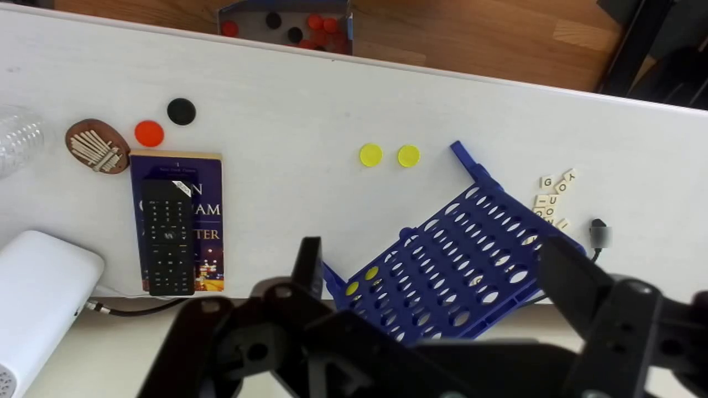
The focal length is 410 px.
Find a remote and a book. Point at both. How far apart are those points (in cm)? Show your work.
Remote: at (168, 236), depth ≈ 53.1 cm
Book: at (161, 165), depth ≈ 51.7 cm
Offset in the image plane ≈ 9.3 cm
Depth offset = 53.1 - 51.7 = 1.4 cm
Straight-line distance = √(offset in the image plane² + depth offset²) = √(9.3² + 1.4²) = 9.4 cm
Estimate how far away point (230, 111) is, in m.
0.512
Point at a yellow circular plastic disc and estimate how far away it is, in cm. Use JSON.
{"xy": [372, 271], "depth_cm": 54.0}
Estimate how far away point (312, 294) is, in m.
0.125
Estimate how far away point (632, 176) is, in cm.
63.7
